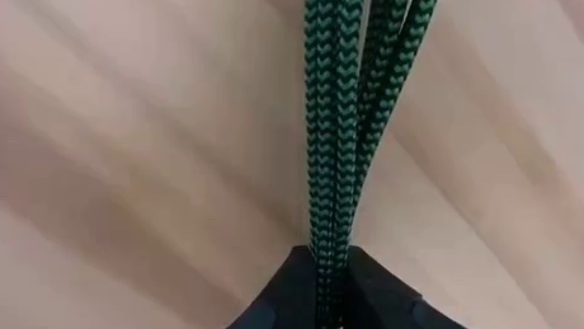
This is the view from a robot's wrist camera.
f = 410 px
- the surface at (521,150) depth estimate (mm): 119
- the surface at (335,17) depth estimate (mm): 76
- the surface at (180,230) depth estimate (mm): 118
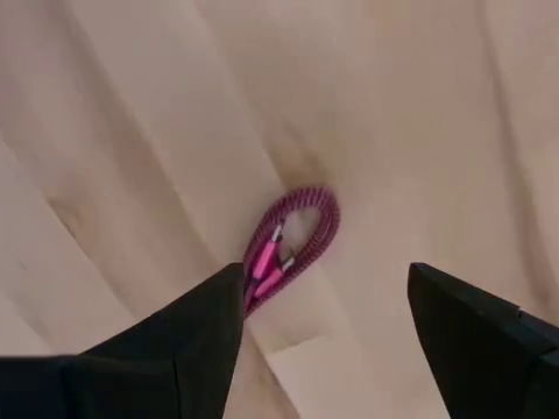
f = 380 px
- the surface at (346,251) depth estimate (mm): 165
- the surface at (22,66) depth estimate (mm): 142
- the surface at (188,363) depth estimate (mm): 61
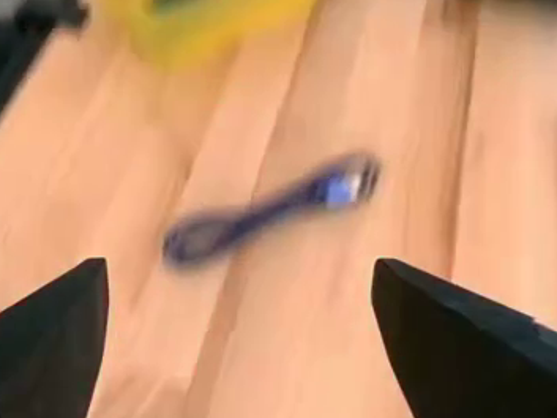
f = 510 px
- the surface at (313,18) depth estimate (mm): 436
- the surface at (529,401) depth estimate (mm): 71
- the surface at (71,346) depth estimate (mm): 77
